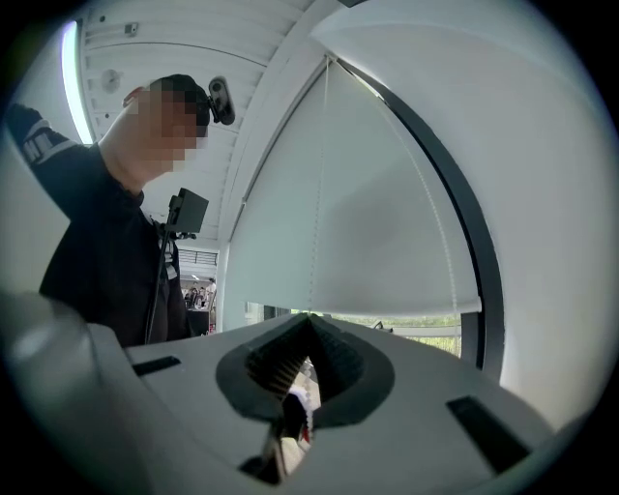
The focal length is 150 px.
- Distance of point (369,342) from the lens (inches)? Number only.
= 2.5
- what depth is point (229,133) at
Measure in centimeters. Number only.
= 122.3
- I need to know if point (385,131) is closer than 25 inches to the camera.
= yes
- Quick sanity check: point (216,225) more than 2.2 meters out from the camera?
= yes
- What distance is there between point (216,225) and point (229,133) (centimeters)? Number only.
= 243.6
